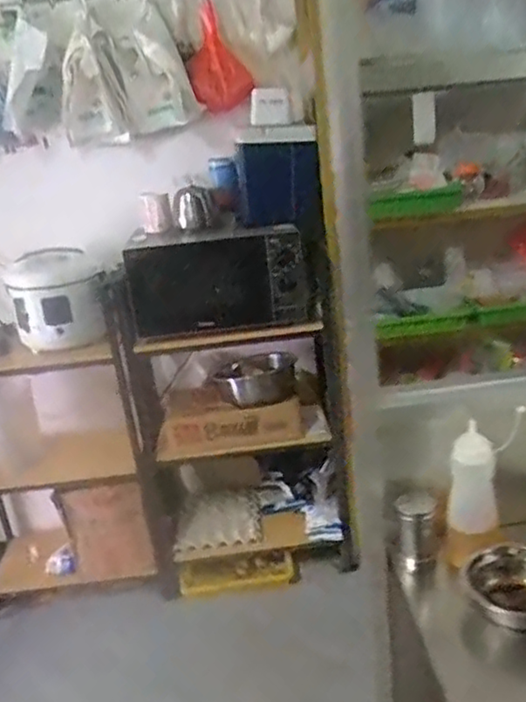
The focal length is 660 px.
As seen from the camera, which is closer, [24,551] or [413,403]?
[413,403]

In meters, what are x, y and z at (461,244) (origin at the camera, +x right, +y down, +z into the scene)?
(0.442, -0.239, 1.469)

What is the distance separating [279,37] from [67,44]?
1.832ft

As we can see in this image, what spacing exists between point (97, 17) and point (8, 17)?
24.5 cm

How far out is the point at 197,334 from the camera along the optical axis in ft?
6.83

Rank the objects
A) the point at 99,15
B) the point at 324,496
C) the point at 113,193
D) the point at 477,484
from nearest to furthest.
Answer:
the point at 477,484
the point at 99,15
the point at 113,193
the point at 324,496

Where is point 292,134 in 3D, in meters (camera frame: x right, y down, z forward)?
(0.074, -0.538, 1.660)

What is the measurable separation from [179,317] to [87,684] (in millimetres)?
1093

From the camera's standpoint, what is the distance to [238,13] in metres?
1.75

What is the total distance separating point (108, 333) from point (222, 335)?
37.3 centimetres

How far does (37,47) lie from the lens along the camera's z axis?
5.889 feet

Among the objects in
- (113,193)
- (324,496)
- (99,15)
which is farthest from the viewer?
(324,496)

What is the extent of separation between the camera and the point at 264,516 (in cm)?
221.8

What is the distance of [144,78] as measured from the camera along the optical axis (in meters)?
1.75

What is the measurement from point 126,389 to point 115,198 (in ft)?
1.82

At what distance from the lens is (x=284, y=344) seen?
6.812ft

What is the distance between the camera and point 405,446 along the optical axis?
1.15 m

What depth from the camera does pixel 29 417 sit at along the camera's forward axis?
2156mm

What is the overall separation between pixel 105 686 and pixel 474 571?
136.3 cm

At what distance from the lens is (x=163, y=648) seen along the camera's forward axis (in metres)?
2.18

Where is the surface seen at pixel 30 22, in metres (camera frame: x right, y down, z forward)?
(-0.608, -0.862, 1.783)

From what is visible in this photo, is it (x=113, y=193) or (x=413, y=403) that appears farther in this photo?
(x=113, y=193)

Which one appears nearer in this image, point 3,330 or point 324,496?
point 3,330
